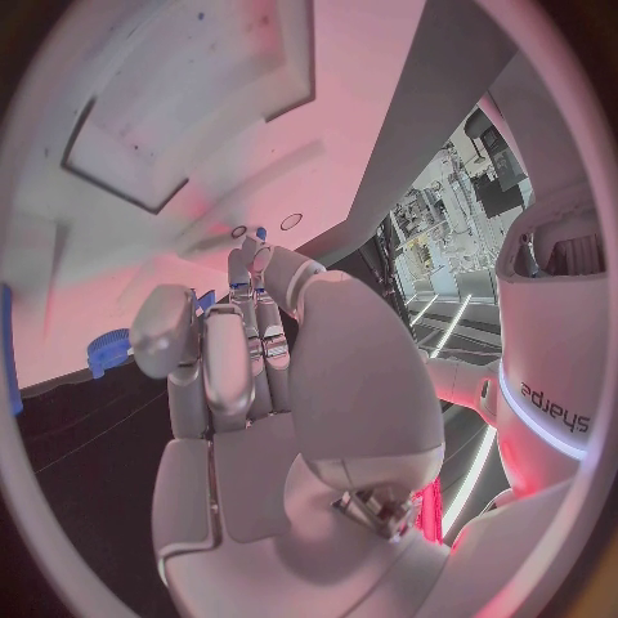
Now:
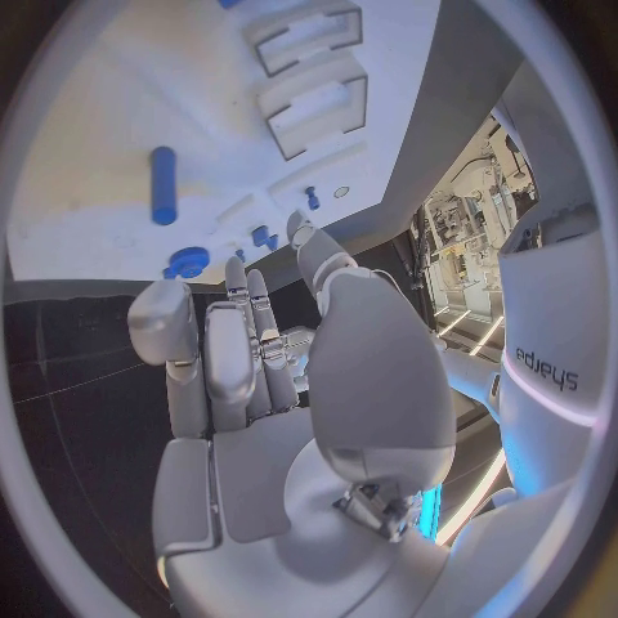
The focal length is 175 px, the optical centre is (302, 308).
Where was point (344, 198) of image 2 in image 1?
[296, 228]
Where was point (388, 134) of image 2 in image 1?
[359, 126]
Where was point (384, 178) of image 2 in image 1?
[351, 191]
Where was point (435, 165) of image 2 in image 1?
[413, 166]
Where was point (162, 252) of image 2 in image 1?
[77, 347]
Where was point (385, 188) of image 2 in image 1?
[352, 202]
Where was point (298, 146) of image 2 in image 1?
[172, 178]
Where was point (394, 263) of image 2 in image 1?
[362, 272]
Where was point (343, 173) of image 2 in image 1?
[291, 196]
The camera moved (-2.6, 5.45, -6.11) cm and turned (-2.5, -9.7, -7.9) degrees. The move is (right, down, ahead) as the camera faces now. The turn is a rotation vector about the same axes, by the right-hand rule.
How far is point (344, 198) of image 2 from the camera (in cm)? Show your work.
Same point in image 1: (296, 228)
Lens distortion: too large to triangulate
Depth by eye ≈ 23.4 cm
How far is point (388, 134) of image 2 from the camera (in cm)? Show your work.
Same point in image 1: (359, 126)
Lens distortion: too large to triangulate
Depth by eye ≈ 13.3 cm
